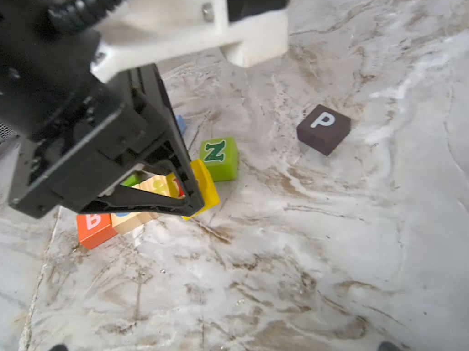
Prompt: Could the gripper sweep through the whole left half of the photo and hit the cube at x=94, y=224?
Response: Yes

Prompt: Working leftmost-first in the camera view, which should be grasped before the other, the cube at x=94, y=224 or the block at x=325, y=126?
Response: The cube

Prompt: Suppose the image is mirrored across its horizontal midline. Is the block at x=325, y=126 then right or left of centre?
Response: Right

